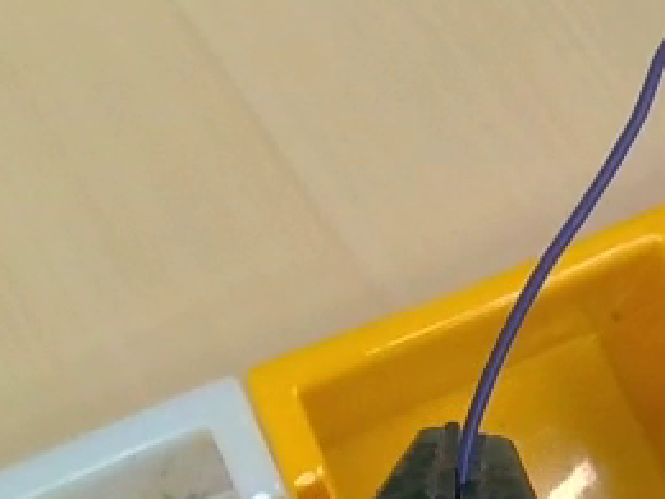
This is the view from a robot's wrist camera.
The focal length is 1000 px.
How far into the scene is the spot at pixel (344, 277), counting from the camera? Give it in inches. around 13.1 inches
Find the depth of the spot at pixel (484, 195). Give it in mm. around 342 millimeters
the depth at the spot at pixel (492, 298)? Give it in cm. around 24.9 centimeters
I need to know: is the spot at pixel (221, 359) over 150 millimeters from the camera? yep
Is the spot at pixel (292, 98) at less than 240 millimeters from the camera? nope
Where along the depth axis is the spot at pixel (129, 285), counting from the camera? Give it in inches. around 13.1 inches
